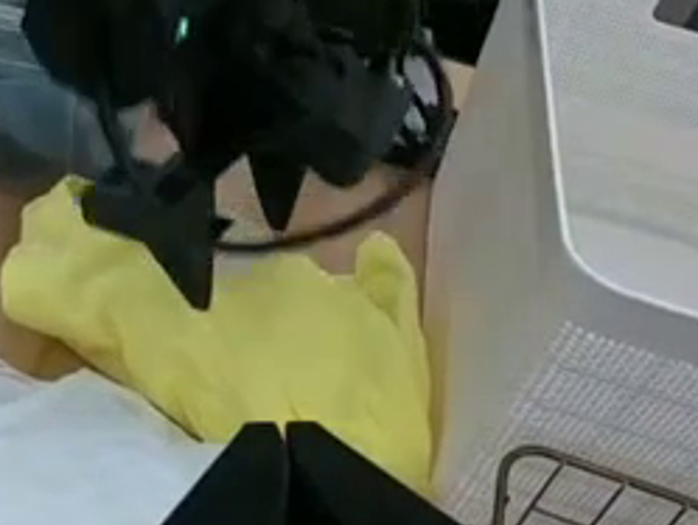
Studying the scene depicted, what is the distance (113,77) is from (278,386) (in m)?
0.212

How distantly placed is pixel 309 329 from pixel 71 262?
14.1 centimetres

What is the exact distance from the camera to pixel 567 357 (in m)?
0.394

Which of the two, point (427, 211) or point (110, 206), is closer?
point (110, 206)

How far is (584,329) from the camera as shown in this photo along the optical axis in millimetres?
381

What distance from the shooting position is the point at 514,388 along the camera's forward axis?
0.416 m

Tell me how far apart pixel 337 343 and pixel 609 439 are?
156mm

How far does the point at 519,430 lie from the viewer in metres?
0.428

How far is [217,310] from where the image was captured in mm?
499

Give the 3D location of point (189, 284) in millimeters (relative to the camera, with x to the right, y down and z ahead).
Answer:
(-78, 11, 435)

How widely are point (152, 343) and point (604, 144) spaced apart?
1.344 ft

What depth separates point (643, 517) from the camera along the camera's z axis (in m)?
0.443

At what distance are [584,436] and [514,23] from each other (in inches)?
10.55

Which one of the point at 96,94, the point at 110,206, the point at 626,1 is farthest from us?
the point at 626,1

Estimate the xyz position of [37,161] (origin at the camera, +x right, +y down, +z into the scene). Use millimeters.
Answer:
(-215, -70, 603)

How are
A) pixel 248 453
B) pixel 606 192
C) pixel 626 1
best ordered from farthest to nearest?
pixel 606 192 > pixel 626 1 > pixel 248 453

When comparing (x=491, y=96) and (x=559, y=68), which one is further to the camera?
(x=559, y=68)

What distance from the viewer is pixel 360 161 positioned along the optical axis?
42.0 centimetres

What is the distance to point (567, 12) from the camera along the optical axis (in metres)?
0.673

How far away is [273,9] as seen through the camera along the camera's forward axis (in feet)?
1.184

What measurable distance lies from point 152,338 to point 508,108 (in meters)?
0.236

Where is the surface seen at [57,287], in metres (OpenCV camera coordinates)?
(-0.164, 0.014, 0.492)

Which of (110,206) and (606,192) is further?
(606,192)
